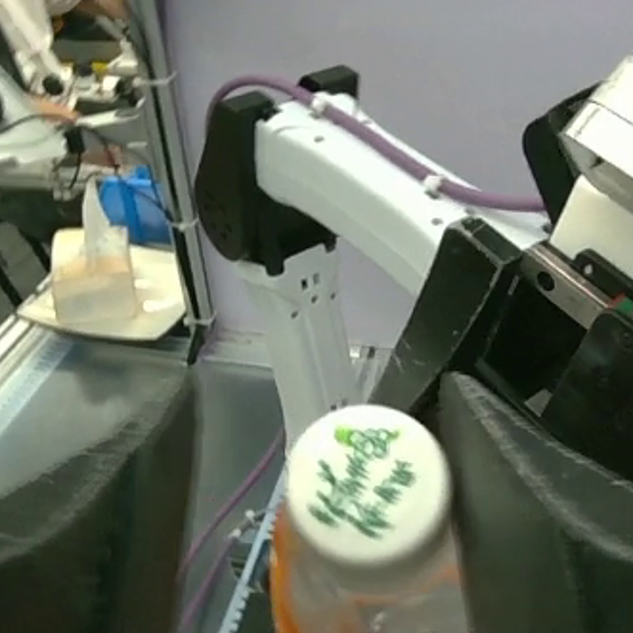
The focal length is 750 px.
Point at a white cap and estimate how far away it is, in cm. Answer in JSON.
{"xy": [368, 479], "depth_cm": 13.1}
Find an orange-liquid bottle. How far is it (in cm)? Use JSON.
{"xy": [368, 601], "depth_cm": 12.9}
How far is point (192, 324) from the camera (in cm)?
96.2
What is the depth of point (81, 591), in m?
0.078
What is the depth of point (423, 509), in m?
0.127
